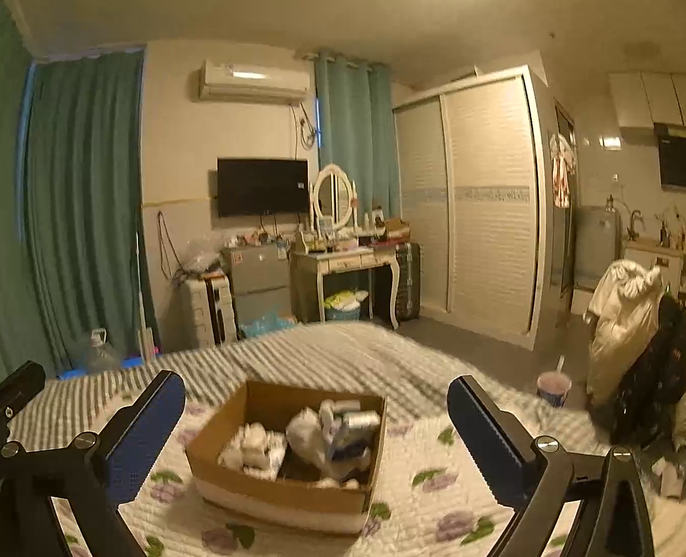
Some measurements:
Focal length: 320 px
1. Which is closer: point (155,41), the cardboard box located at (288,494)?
The cardboard box located at (288,494).
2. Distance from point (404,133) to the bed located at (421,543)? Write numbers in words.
Three hundred ten centimetres.
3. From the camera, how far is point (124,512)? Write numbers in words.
Twenty-six centimetres.
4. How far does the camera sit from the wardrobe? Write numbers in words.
Two hundred nineteen centimetres.
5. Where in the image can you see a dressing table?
(344,259)
